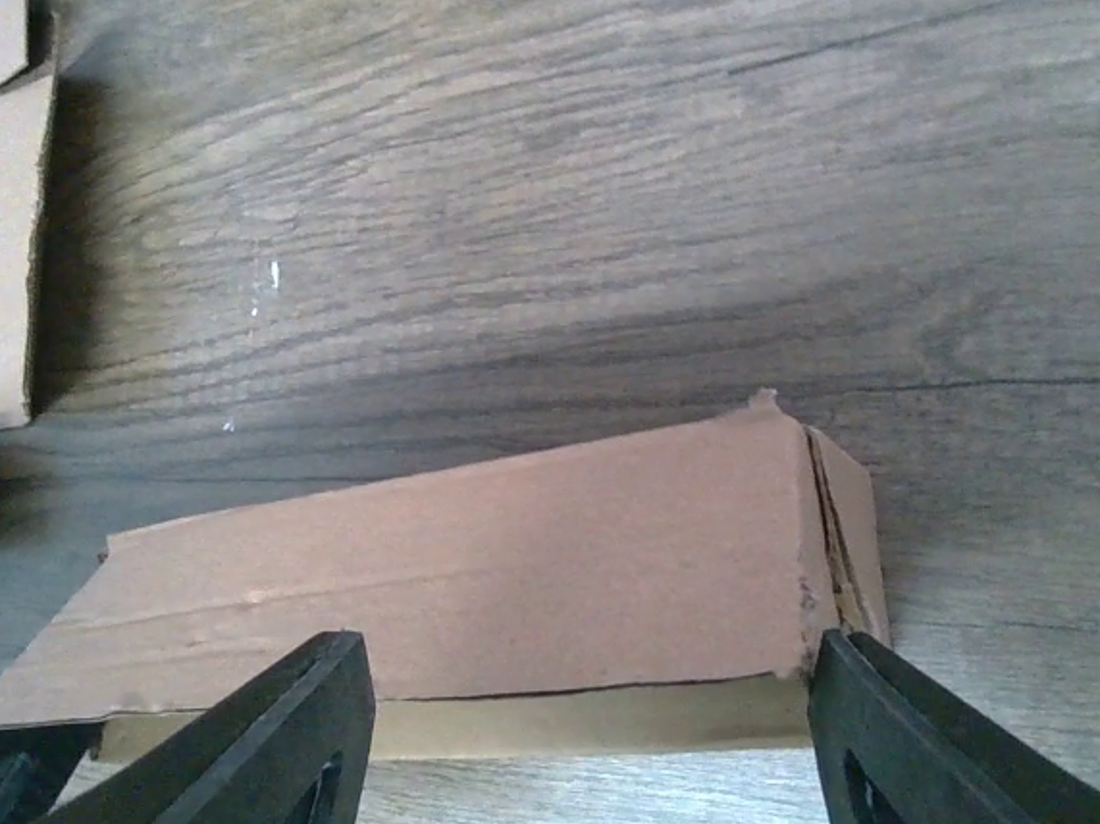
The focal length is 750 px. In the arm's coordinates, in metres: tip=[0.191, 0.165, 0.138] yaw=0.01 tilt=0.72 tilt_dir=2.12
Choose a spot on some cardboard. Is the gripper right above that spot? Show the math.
Cardboard: at (628, 592)
Going straight down, the gripper lands at: (632, 661)
Error right in the picture: about -0.002 m
Error up in the picture: about 0.010 m
Picture right, in the arm's axes = (cos(yaw), sin(yaw)) = (cos(0.01), sin(0.01)) = (1.000, 0.010)
Picture up, in the arm's axes = (-sin(yaw), cos(yaw)) = (-0.010, 1.000)
Move = error right * picture right + error up * picture up = -0.002 * (1.000, 0.010) + 0.010 * (-0.010, 1.000) = (-0.002, 0.010) m
Target = tip + move = (0.191, 0.165) + (-0.002, 0.010) = (0.189, 0.175) m
Length of the move = sqrt((-0.002)^2 + 0.010^2) = 0.010 m
Lined up (within 0.02 m)? 0.010 < 0.02, so yes
